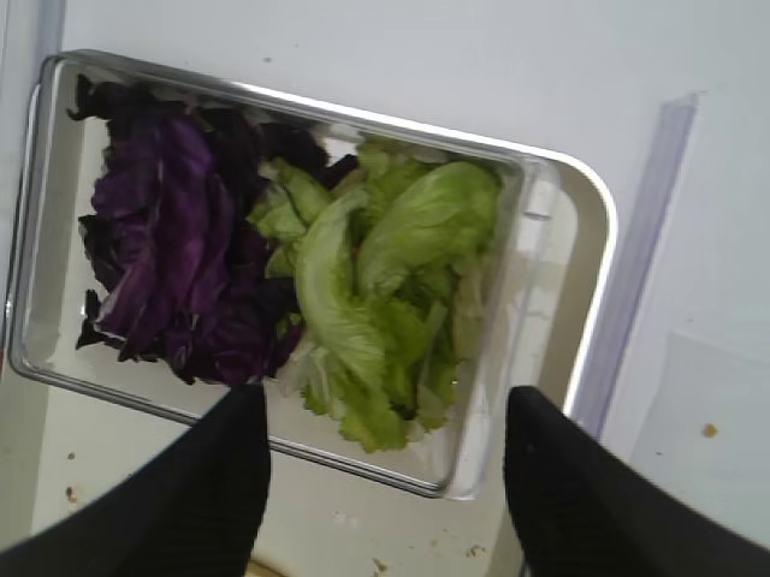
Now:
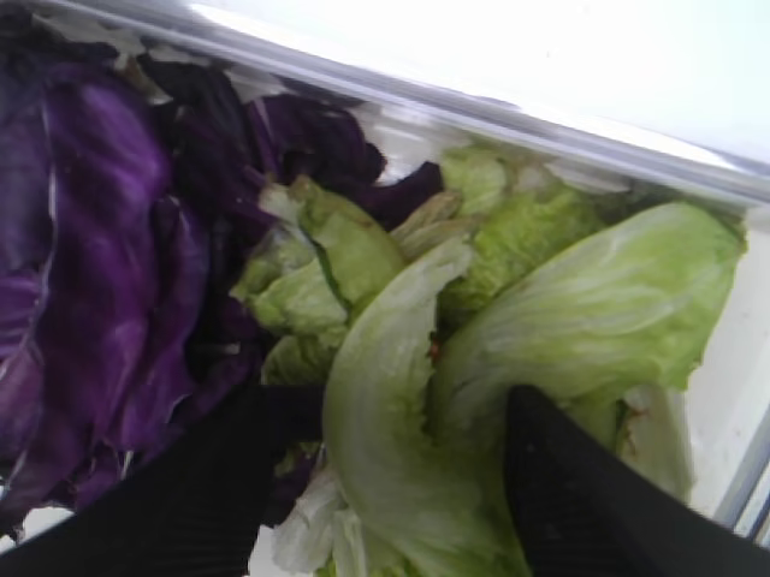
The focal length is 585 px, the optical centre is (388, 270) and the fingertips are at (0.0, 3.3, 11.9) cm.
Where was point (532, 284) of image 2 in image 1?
[394, 206]
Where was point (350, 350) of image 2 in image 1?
[306, 245]
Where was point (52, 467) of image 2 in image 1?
[157, 318]
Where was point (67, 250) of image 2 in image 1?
[167, 197]
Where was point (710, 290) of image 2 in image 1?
[483, 207]
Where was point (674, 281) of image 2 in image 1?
[460, 199]
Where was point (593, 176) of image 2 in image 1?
[428, 153]
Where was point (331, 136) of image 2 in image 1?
[296, 142]
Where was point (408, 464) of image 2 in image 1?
[341, 307]
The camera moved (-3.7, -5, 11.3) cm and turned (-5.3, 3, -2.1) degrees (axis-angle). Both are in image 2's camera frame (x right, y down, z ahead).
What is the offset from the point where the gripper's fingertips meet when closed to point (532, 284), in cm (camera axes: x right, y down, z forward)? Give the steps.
Match in image 1: (394, 206)
Lens distortion: small
Without the rotation = (394, 206) rotated by (5.3, -3, 2.1) degrees = (367, 150)
Shift in x = 367 - 532 = -165 px
Pixels from centre = 367 - 388 = -21 px
Depth = (focal length × move right - pixels from centre × move ahead) / shift = (585 × (-3.7) - (-21) × 11.3) / (-165) = (-2164.5 - (-237.3)) / (-165) = -1927.2 / (-165) = 11.7 cm
Right of the camera = (x - centre x) × depth / focal length = (532 - 388) × 11.7 / 585 = 2.9 cm
Down from the camera = (y - centre y) × depth / focal length = (284 - 270) × 11.7 / 585 = 0.3 cm
From the fingertips = (right, down, depth) - fingertips = (2.9, 0.3, 11.7) - (0.0, 3.3, 11.9) = (2.9, -3.0, -0.2) cm
Is that point where the fingertips would close? no
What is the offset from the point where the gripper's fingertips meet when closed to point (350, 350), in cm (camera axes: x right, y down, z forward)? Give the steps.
Match in image 1: (306, 245)
Lens distortion: small
Without the rotation = (306, 245) rotated by (5.3, -3, 2.1) degrees = (276, 186)
Shift in y = 186 - 350 = -164 px
Pixels from centre = 186 - 270 = -84 px
Depth = (focal length × move down - pixels from centre × move ahead) / shift = (585 × (-5) - (-84) × 11.3) / (-164) = (-2925 - (-949.2)) / (-164) = -1975.8 / (-164) = 12.0 cm
Right of the camera = (x - centre x) × depth / focal length = (350 - 388) × 12.0 / 585 = -0.8 cm
Down from the camera = (y - centre y) × depth / focal length = (350 - 270) × 12.0 / 585 = 1.6 cm
From the fingertips = (right, down, depth) - fingertips = (-0.8, 1.6, 12.0) - (0.0, 3.3, 11.9) = (-0.8, -1.7, 0.1) cm
Is that point where the fingertips would close? maybe
